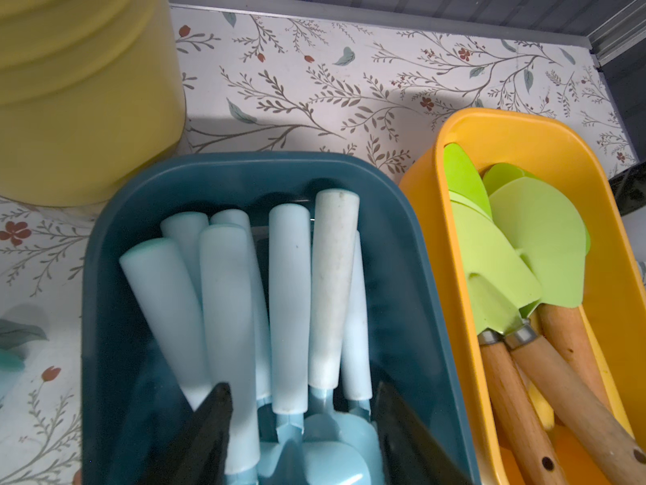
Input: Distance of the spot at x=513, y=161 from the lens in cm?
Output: 25.8 centimetres
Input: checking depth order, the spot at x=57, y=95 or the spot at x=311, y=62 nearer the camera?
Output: the spot at x=57, y=95
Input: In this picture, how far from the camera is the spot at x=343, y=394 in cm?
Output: 16.5 centimetres
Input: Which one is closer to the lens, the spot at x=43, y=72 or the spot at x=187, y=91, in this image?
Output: the spot at x=43, y=72
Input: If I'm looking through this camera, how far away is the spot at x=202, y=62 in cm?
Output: 20.6 centimetres
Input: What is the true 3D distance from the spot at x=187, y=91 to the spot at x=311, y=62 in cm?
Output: 11.1 centimetres
